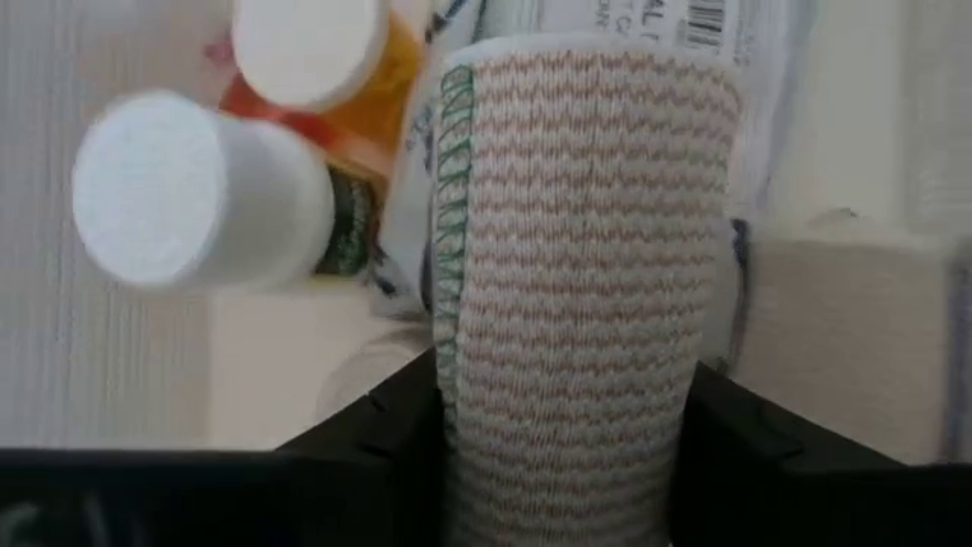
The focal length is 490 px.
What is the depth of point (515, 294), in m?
0.065
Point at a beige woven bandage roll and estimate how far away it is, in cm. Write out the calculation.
Pixel: (585, 289)
Opposite edges: (433, 288), (707, 294)
Apparent size = √((707 - 433)² + (294 - 288)²) = 274 px
True size ≈ 3.9 cm
Distance from the camera = focal length × true size / apparent size = 490 × 3.9 / 274 = 7.0 cm
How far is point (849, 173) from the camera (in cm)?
15.0
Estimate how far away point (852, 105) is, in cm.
15.0
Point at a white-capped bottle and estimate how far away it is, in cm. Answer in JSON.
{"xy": [199, 192], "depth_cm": 9.7}
